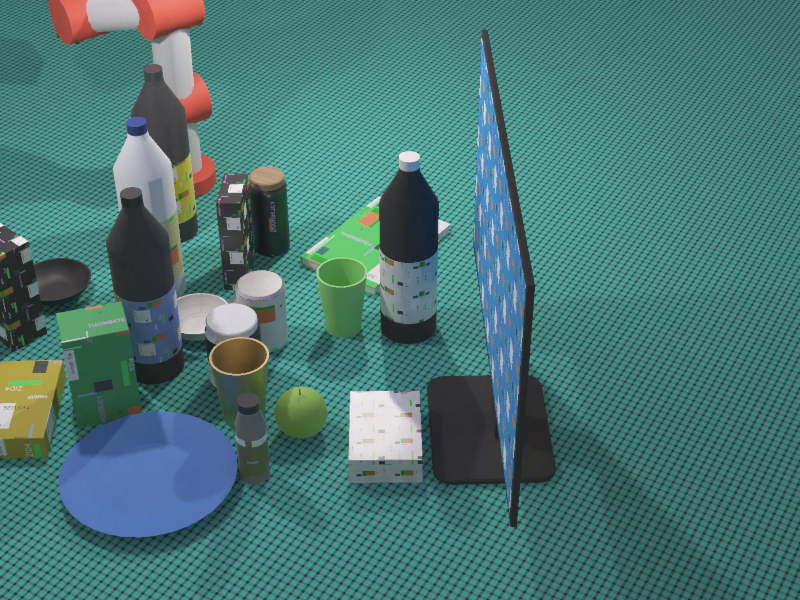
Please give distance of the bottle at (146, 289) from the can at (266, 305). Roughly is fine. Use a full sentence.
A straight line from the bottle at (146, 289) to the can at (266, 305) would be 0.2 m long.
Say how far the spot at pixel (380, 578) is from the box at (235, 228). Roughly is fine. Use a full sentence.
The spot at pixel (380, 578) and the box at (235, 228) sit about 0.7 m from each other.
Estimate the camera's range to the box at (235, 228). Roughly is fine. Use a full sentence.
The distance between the lens and the box at (235, 228) is 2.1 m.
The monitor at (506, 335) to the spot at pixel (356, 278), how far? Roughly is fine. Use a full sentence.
Measured in 3D, the distance from the monitor at (506, 335) to the spot at pixel (356, 278) is 0.5 m.
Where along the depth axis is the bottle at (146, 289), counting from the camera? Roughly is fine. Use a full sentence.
From where the picture was taken, the bottle at (146, 289) is about 1.9 m away.
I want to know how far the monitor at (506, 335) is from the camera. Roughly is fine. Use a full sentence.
Seen from the camera, the monitor at (506, 335) lies at a depth of 1.7 m.
